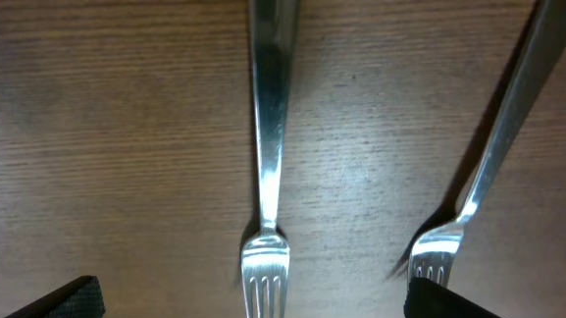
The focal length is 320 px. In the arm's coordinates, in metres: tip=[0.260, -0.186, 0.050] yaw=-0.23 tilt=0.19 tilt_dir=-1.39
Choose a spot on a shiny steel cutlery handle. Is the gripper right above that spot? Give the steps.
Shiny steel cutlery handle: pixel (545, 40)
Where the gripper would land: (241, 177)
Offset right in the picture ~ 0.111 m
Offset up in the picture ~ 0.058 m
Picture right, in the arm's axes = (cos(yaw), sin(yaw)) = (cos(-0.23), sin(-0.23)) = (0.974, -0.228)
Picture up, in the arm's axes = (-sin(yaw), cos(yaw)) = (0.228, 0.974)
Move = offset right * picture right + offset up * picture up = 0.111 * (0.974, -0.228) + 0.058 * (0.228, 0.974) = (0.121, 0.031) m
Target = tip + move = (0.260, -0.186) + (0.121, 0.031) = (0.381, -0.155) m
Length of the move = sqrt(0.121**2 + 0.031**2) = 0.125 m
Lined up (within 0.02 m)? 0.125 >= 0.02, so no
